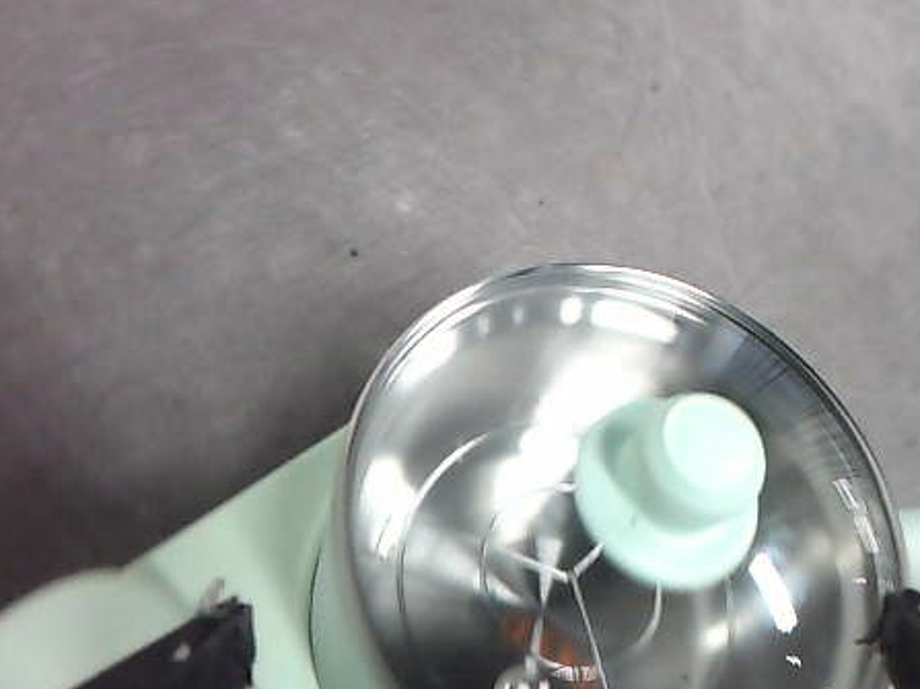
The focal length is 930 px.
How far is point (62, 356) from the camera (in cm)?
36.4
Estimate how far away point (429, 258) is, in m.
0.442
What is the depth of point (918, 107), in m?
0.627
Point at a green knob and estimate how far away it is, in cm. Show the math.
Pixel: (678, 488)
Edges: (669, 397), (669, 589)
Apparent size = 589 - 397 = 192 px
True size ~ 4.5 cm
Depth = focal length * true size / apparent size = 930 * 4.5 / 192 = 21.8 cm
